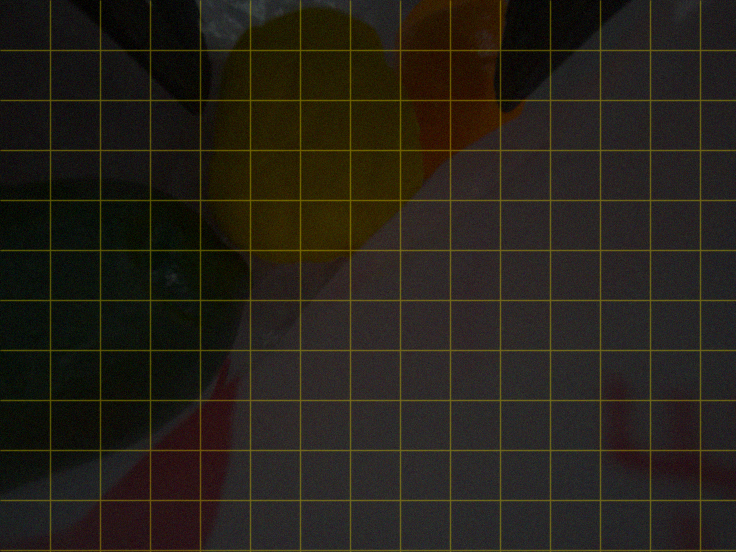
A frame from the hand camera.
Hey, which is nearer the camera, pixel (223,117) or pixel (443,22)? pixel (223,117)
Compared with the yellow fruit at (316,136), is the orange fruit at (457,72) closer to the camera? Nope
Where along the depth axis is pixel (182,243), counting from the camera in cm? 7.4
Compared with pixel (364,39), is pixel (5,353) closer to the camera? Yep
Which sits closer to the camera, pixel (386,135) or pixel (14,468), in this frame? pixel (14,468)
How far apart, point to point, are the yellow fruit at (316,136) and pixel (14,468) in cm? 9.1
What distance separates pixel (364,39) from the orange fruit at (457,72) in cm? 3.8
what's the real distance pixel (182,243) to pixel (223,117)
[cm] 3.5
